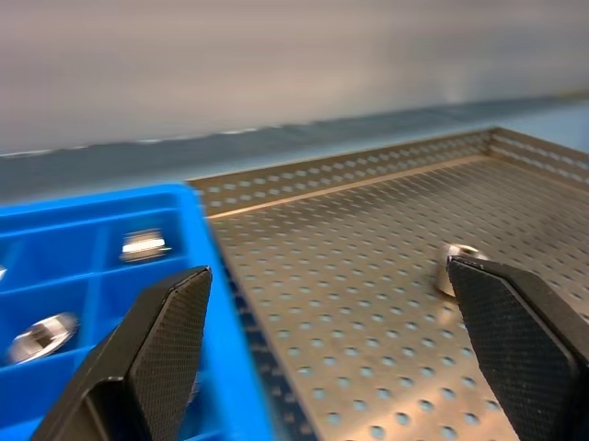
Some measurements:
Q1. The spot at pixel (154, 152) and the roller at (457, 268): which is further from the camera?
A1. spot at pixel (154, 152)

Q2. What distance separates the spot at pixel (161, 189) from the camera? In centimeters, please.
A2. 25.8

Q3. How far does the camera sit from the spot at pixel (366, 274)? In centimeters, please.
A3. 27.7

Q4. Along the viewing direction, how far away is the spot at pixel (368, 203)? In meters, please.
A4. 0.365

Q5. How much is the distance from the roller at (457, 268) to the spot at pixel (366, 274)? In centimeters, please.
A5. 18.1

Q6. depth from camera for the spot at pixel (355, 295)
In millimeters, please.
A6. 257

